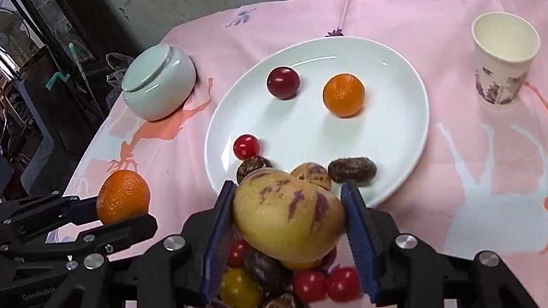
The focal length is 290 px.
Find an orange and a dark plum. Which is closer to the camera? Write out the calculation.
Orange: at (122, 198), depth ≈ 15.4 cm
Dark plum: at (282, 82), depth ≈ 35.0 cm
Depths: 15.4 < 35.0
Answer: orange
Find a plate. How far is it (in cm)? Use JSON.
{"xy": [389, 146], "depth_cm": 27.6}
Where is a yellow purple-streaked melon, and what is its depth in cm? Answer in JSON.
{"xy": [287, 222], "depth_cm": 9.6}
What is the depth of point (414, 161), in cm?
22.7
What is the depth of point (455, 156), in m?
0.244
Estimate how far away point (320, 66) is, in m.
0.375
